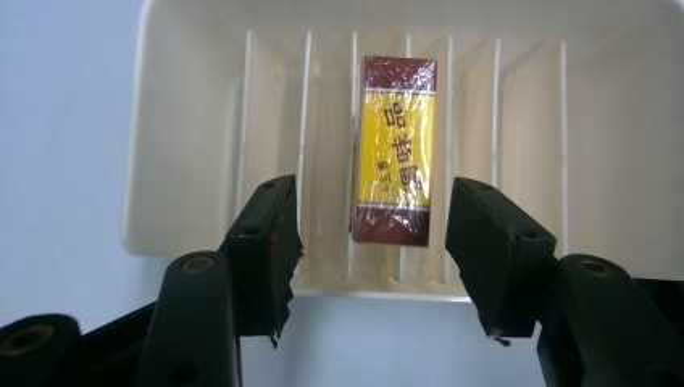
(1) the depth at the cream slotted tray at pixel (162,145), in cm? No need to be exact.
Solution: 16 centimetres or so.
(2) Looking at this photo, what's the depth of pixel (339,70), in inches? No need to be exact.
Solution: Depth: 9 inches.
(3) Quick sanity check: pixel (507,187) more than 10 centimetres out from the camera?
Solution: yes
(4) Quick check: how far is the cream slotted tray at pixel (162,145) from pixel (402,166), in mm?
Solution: About 112 millimetres, straight-line.
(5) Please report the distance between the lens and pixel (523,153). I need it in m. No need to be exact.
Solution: I'd say 0.22 metres.
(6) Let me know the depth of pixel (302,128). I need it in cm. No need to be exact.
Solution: Maybe 18 centimetres.
